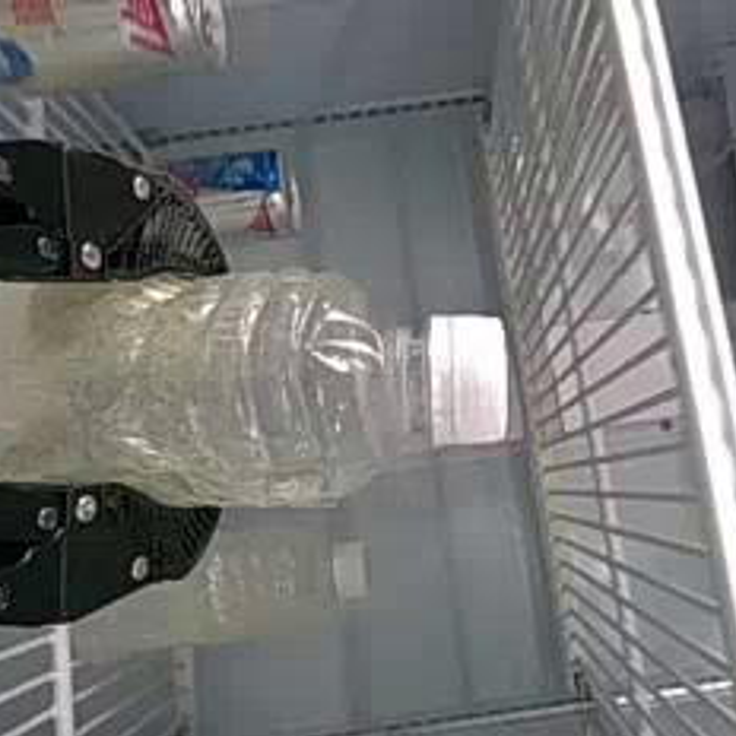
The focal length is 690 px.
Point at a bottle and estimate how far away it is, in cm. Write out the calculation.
Location: (226, 388)
Endpoints: (190, 280), (190, 506)
Apparent size = 506 - 280 = 226 px
Real size: about 4.9 cm
Distance from the camera = focal length * real size / apparent size = 690 * 4.9 / 226 = 15.0 cm
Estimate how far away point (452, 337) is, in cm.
15.3
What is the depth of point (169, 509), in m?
0.155
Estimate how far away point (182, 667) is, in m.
0.498
